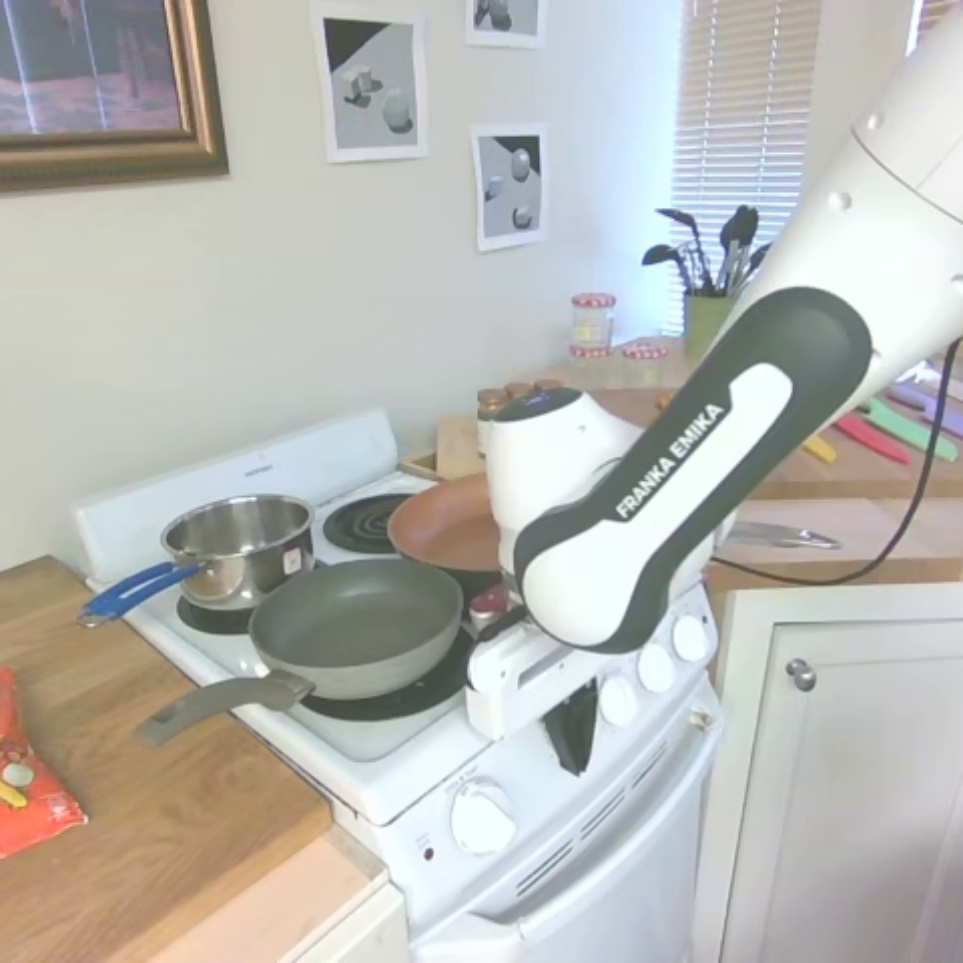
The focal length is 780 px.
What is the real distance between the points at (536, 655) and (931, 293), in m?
0.37
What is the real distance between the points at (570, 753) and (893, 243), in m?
0.49
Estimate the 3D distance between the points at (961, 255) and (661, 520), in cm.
17.8
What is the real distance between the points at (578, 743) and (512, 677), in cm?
13.4
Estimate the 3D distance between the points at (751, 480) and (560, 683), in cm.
30.1
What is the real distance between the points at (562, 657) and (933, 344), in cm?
35.9
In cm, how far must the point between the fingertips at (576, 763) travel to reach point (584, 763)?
1.0
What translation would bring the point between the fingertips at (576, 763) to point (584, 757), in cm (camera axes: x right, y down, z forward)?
0.5, -0.9, -1.1
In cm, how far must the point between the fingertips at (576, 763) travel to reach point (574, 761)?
2.4
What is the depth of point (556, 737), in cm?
69.2
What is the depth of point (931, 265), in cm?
34.5
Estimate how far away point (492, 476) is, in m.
0.59
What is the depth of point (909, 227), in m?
0.34
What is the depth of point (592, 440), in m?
0.54
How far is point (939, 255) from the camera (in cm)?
34.2
